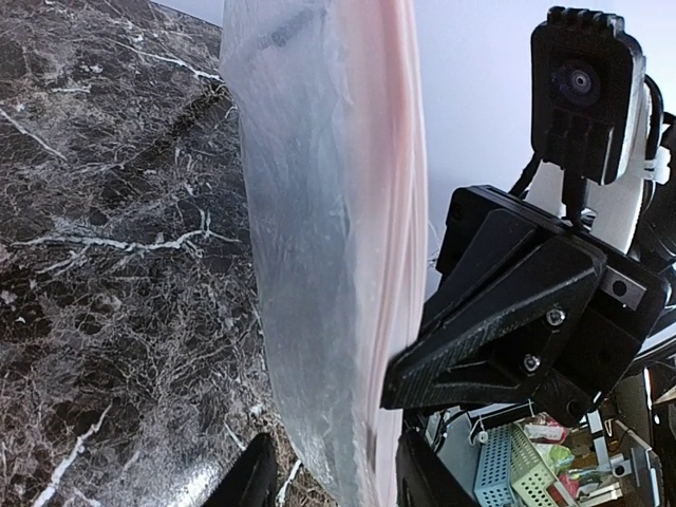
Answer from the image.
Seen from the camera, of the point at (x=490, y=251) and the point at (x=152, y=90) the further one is the point at (x=152, y=90).
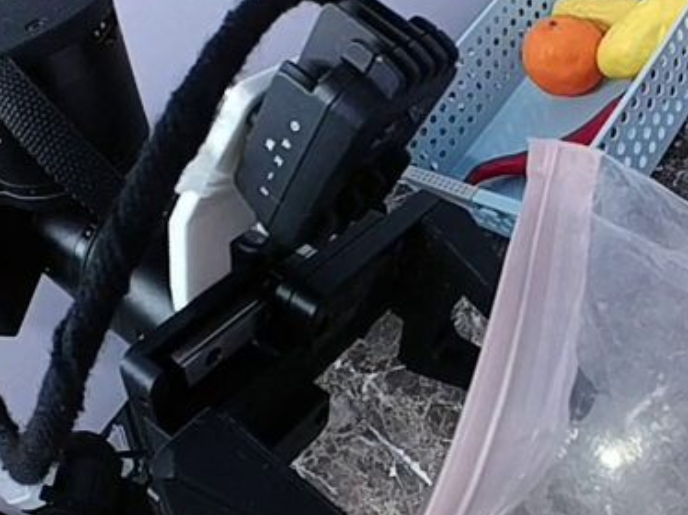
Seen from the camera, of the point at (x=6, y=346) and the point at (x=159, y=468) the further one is the point at (x=6, y=346).
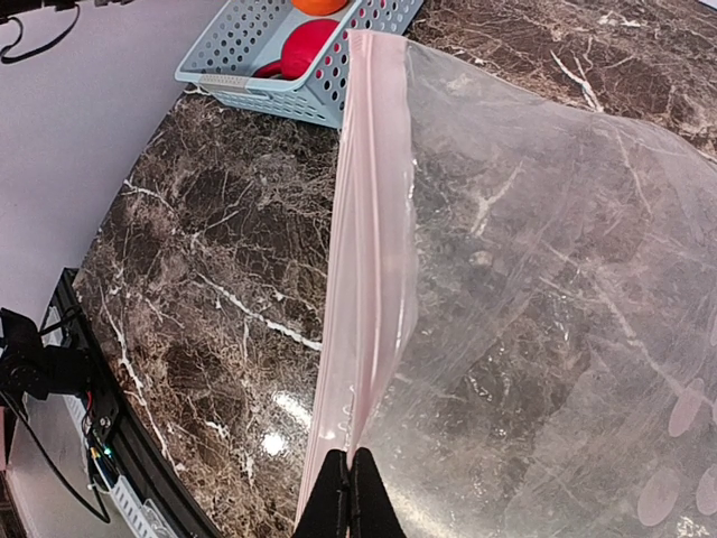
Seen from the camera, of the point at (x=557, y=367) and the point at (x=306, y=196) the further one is the point at (x=306, y=196).
